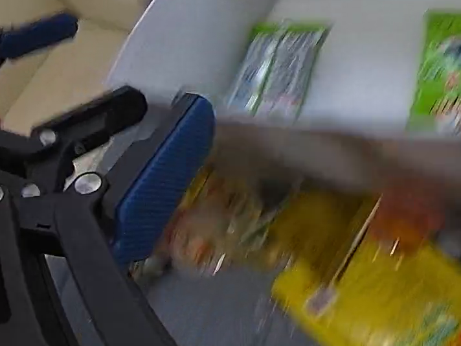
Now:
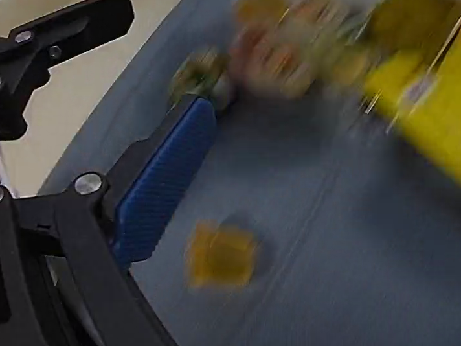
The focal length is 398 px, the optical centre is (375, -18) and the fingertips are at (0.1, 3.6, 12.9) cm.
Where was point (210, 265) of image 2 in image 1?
out of view
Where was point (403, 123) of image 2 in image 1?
[307, 330]
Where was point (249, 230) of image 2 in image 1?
out of view
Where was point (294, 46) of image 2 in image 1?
[207, 238]
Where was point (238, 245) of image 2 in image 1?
out of view
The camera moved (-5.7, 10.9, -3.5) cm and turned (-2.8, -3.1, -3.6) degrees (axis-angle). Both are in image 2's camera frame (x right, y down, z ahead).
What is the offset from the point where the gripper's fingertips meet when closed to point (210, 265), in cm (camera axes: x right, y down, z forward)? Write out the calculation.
Same point in image 1: out of view, so can't triangulate
Depth by eye ≈ 16.5 cm
Right of the camera ≈ -9.2 cm
Down from the camera ≈ 15.8 cm
From the fingertips = (right, down, depth) − fingertips = (-9.2, 15.8, 16.5) − (0.1, 3.6, 12.9) = (-9.3, 12.2, 3.6) cm
Between the fingers? no
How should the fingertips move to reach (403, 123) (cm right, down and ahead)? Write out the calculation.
Same point in image 1: (307, 330)
Lens distortion: too large to triangulate
Depth by eye ≈ 20.4 cm
Right of the camera ≈ 1.5 cm
Down from the camera ≈ 7.6 cm
From the fingertips = (right, down, depth) − fingertips = (1.5, 7.6, 20.4) − (0.1, 3.6, 12.9) = (1.4, 4.0, 7.5) cm
Between the fingers? no
